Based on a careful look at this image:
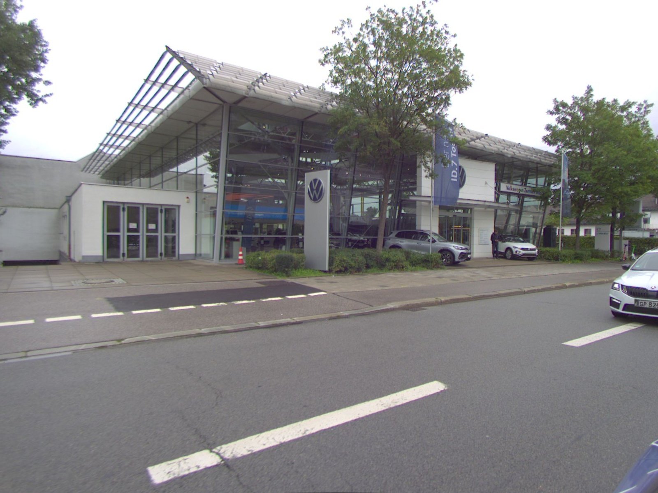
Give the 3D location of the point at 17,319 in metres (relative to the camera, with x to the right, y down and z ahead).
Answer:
(-5.49, 1.23, 7.34)

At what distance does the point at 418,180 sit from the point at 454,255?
5.05 m

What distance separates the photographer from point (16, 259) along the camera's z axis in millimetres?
34403

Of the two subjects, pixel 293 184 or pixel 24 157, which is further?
pixel 24 157

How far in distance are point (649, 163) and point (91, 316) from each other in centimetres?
3212

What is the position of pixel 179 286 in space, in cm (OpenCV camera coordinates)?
(-398, 103, 1095)

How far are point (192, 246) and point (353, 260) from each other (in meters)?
9.24

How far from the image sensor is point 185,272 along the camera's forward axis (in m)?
14.3

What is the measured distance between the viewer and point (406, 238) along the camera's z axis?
21.1 metres

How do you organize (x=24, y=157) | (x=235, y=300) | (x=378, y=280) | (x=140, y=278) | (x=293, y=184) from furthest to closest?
(x=24, y=157) → (x=293, y=184) → (x=378, y=280) → (x=140, y=278) → (x=235, y=300)

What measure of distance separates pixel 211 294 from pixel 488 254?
21.1 m

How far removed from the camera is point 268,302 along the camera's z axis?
9620mm

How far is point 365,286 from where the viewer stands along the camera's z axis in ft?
39.6

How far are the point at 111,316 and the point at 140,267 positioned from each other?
868cm

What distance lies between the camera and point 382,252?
1712cm

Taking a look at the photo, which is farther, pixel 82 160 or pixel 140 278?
pixel 82 160

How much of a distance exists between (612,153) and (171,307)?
1056 inches

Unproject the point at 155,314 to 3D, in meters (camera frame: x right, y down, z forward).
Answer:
(-3.39, 1.28, 8.06)

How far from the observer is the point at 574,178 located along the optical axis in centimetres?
3014

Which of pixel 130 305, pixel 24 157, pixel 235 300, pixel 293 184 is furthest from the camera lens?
pixel 24 157

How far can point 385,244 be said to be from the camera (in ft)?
71.3

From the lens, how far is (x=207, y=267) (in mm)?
16179
